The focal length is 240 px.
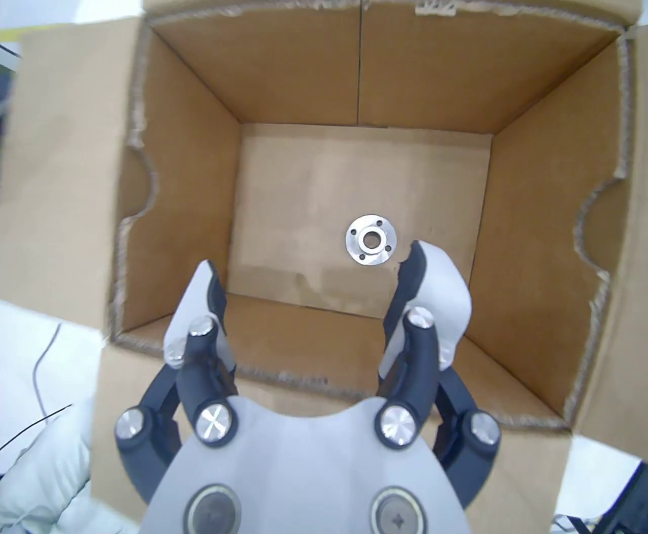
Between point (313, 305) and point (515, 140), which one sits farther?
point (313, 305)

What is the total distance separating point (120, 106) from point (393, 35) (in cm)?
18.7

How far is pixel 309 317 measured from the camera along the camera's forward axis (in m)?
0.264

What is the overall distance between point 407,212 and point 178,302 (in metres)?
0.259

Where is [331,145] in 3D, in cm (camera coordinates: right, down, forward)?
(2.1, -13.4, 27.9)

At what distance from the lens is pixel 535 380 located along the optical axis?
14.9 cm

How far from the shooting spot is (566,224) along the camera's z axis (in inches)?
5.57

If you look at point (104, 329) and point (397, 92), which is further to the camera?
point (397, 92)

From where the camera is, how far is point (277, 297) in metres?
0.306

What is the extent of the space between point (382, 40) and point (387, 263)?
0.664 ft

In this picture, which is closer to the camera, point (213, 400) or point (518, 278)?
point (213, 400)

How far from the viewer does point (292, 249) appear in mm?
298

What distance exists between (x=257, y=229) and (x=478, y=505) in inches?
12.04

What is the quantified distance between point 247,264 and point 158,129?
172 millimetres

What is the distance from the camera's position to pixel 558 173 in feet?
0.497

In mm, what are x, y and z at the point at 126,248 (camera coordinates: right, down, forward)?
(-137, -9, 172)

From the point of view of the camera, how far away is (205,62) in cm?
19.0

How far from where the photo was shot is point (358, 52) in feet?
0.535

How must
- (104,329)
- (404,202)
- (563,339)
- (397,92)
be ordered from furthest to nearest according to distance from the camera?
(404,202) → (397,92) → (104,329) → (563,339)

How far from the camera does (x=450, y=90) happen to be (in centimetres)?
18.9

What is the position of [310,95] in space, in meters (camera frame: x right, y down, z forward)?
(-0.003, -0.158, 0.224)

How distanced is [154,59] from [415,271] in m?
0.230

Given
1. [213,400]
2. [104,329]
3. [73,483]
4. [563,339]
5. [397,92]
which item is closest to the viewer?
[213,400]
